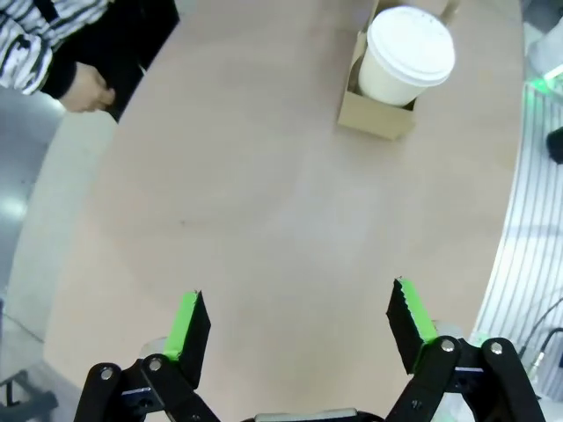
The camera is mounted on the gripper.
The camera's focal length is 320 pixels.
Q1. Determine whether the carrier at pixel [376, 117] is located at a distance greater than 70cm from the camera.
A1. No.

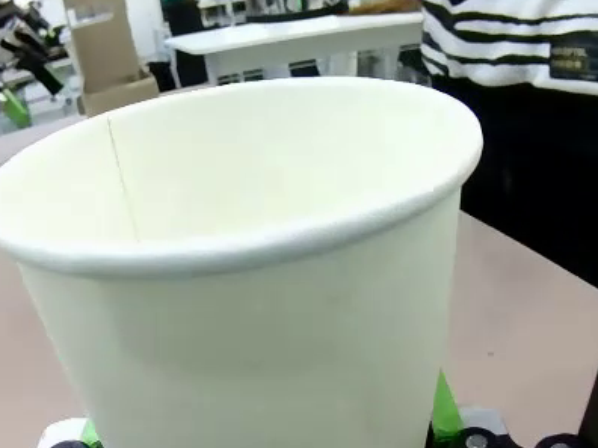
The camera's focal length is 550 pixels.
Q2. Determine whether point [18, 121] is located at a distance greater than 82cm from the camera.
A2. No.

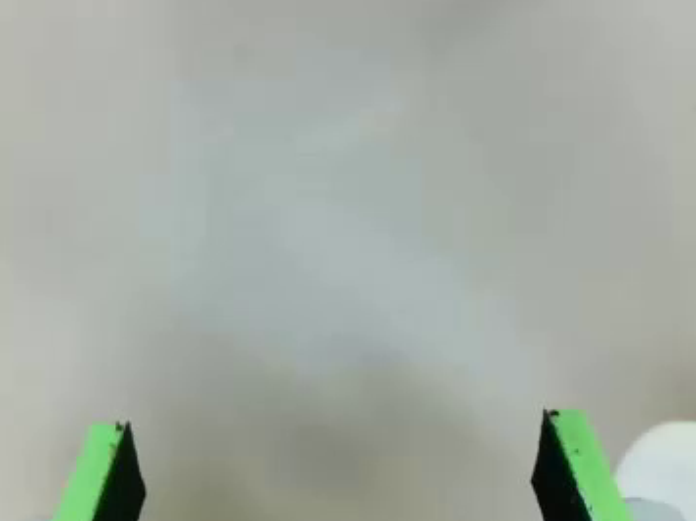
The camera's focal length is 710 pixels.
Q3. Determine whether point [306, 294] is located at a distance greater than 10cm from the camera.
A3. Yes.

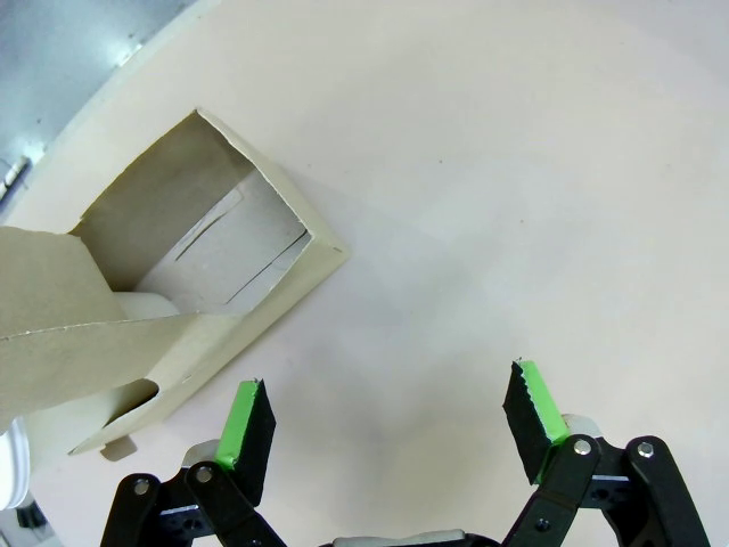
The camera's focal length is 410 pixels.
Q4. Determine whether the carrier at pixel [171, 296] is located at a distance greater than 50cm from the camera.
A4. No.

